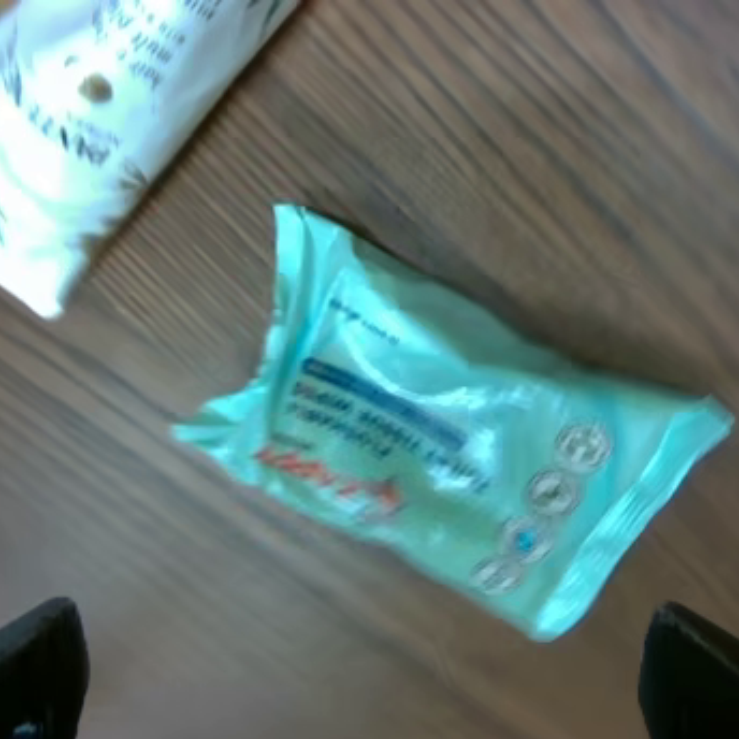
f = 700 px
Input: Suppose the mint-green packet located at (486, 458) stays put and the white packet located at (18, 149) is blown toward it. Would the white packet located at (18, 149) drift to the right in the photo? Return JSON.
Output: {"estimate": "yes"}
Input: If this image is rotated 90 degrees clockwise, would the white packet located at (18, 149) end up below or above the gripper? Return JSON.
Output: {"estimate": "above"}
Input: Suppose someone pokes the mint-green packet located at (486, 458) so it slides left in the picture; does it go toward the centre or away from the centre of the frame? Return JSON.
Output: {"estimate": "toward the centre"}
